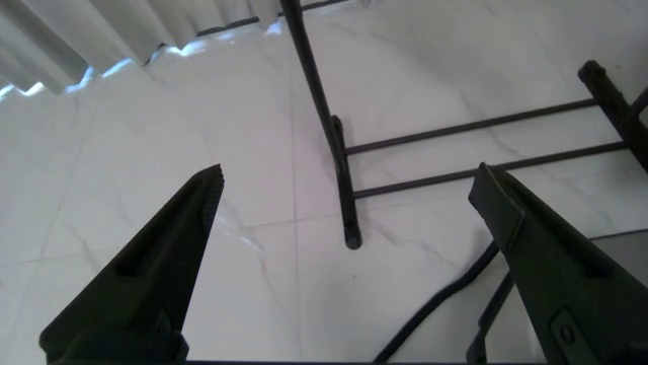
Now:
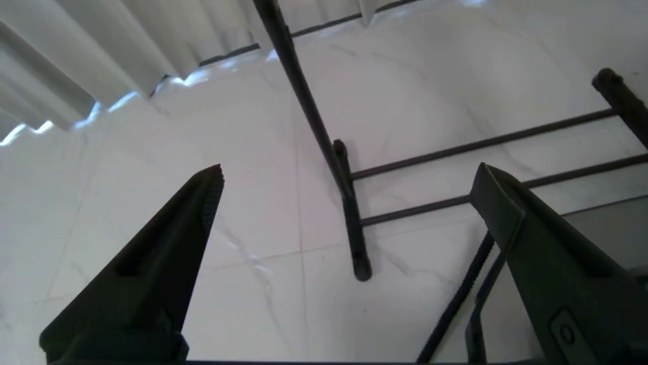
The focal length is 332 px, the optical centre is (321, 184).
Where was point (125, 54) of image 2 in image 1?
[121, 18]
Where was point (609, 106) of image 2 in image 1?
[591, 97]
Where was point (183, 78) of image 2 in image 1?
[180, 48]
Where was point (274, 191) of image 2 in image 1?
[270, 162]
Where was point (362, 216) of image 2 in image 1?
[355, 189]
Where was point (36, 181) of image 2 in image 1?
[27, 144]
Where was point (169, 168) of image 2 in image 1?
[165, 137]
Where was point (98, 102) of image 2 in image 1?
[92, 67]
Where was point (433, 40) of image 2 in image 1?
[431, 24]
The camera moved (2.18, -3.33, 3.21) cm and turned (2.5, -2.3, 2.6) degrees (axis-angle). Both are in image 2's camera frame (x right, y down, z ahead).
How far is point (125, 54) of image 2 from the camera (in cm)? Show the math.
In image 1: (121, 18)
Lens distortion: small
Corrected for the turn = (121, 18) rotated by (-2.5, 2.3, -2.6) degrees = (136, 48)
Shift in x = 136 - 125 = 11 px
Pixels from centre = 136 - 321 = -185 px
Depth = (focal length * move right - pixels from centre * move ahead) / shift = (332 * 2.18 - (-185) * 3.21) / 11 = (723.76 - (-593.85)) / 11 = 1317.61 / 11 = 119.8 cm
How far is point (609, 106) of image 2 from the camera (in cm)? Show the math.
In image 1: (591, 97)
Lens distortion: small
Corrected for the turn = (591, 97) rotated by (-2.5, 2.3, -2.6) degrees = (607, 97)
Shift in y = 97 - 106 = -9 px, too small to triangulate
Estimated depth ≈ 81.0 cm
